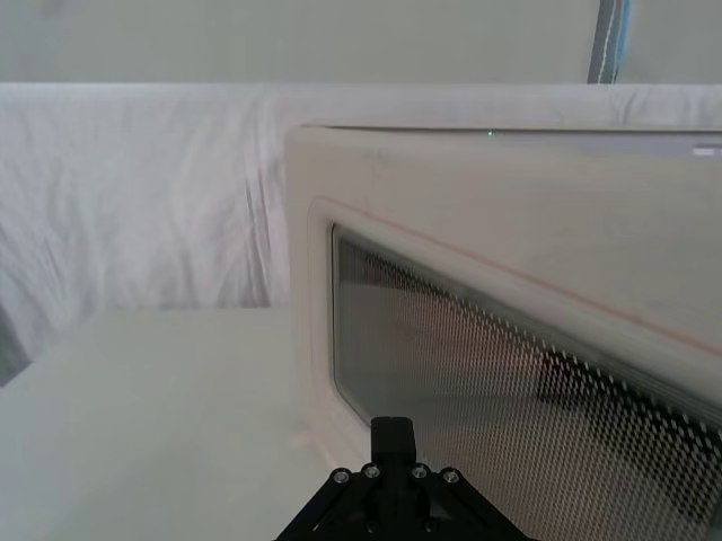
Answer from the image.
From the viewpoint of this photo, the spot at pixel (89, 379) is 47.8 centimetres away.
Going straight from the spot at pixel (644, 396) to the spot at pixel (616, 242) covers 4.8 centimetres.
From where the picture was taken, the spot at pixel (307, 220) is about 30.9 centimetres away.
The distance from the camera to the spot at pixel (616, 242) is 12.1 centimetres.
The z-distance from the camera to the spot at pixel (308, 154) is 28.7 centimetres.
